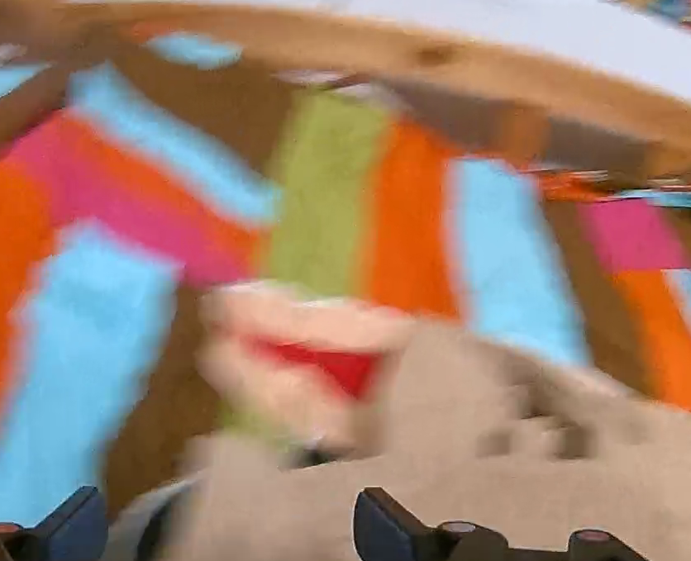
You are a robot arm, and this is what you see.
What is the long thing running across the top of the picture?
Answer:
It is a light brown wooden rail.
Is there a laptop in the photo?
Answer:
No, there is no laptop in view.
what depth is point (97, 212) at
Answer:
0.326 m.
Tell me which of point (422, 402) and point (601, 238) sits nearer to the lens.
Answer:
Point (422, 402).
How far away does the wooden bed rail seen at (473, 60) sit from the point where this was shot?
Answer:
0.598 m.
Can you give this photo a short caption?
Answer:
Blurry view of a colorful striped cloth and beige fabric
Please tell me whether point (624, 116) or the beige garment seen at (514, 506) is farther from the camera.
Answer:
Point (624, 116).
